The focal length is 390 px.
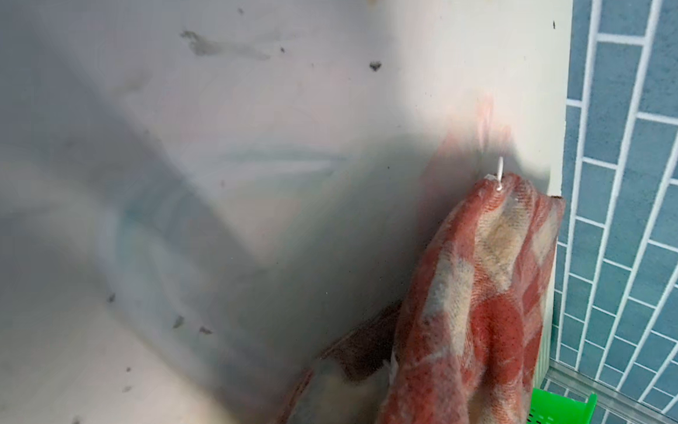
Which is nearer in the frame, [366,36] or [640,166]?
[366,36]

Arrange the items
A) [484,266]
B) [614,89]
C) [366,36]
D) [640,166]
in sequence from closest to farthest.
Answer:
[366,36], [484,266], [614,89], [640,166]

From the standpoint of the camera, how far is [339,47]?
12.5 cm

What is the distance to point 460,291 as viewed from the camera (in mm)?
138

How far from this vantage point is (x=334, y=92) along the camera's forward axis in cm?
12.8

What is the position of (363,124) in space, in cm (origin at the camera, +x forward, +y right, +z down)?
(14.1, 1.0, -2.8)

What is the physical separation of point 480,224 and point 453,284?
2.04 inches

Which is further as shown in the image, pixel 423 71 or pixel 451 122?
pixel 451 122

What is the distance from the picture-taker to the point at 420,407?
10.3 centimetres

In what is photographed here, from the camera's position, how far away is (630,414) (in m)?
0.660

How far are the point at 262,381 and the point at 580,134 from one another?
35.8cm

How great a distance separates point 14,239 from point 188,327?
0.043 meters

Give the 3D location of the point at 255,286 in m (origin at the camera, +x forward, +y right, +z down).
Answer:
(0.127, -0.024, 0.022)

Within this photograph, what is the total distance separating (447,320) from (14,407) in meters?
0.107

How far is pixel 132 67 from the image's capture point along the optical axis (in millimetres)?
90

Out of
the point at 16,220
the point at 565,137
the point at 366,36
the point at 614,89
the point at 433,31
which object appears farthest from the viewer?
the point at 565,137

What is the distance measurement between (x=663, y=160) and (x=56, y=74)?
0.410 metres

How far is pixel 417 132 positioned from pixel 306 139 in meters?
0.060

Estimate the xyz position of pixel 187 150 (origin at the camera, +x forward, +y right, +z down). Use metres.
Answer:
(0.102, -0.034, -0.013)

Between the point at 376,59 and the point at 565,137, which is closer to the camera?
the point at 376,59

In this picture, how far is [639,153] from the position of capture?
322 millimetres

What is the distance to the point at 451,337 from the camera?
122mm

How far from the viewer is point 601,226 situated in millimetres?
418
